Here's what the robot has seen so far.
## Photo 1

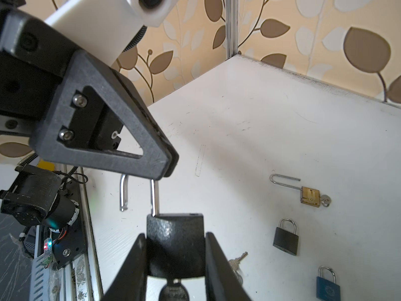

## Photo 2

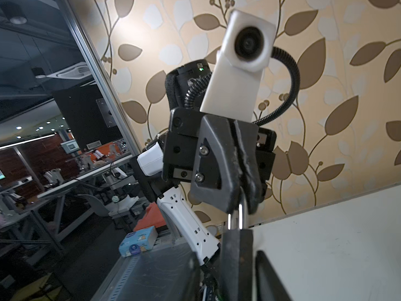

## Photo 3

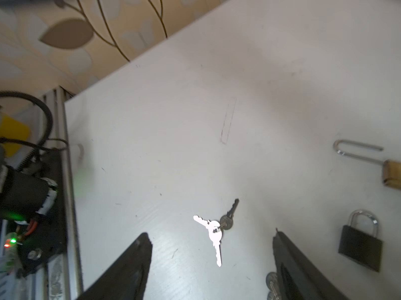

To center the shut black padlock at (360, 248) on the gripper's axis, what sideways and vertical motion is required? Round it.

Right by 0.15 meters, down by 0.07 meters

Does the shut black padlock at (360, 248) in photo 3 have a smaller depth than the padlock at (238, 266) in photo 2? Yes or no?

No

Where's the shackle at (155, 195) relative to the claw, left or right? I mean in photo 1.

Left

